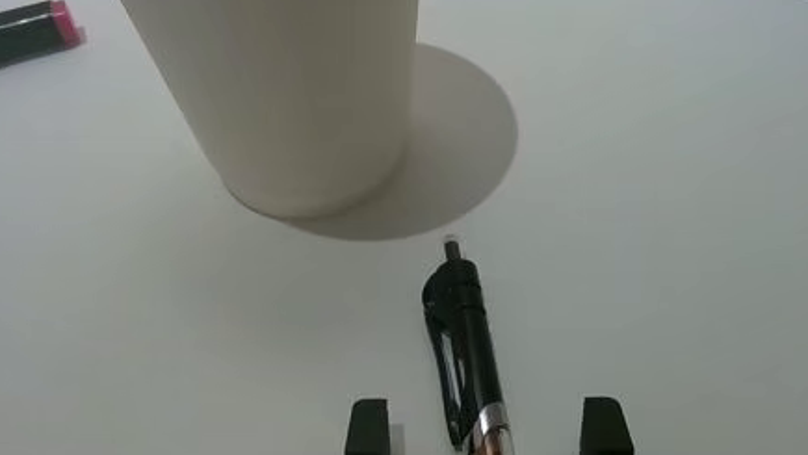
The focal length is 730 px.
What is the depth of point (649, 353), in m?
0.198
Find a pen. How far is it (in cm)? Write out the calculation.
Pixel: (456, 311)
Edges: (446, 416), (504, 404)
Span in pixels = sqrt((504 - 446)^2 + (416 - 404)^2) = 59 px
Physical span: about 1.5 cm
Distance = focal length * physical span / span in pixels = 730 * 1.5 / 59 = 18.6 cm
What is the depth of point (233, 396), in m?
0.191
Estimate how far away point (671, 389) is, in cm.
19.2
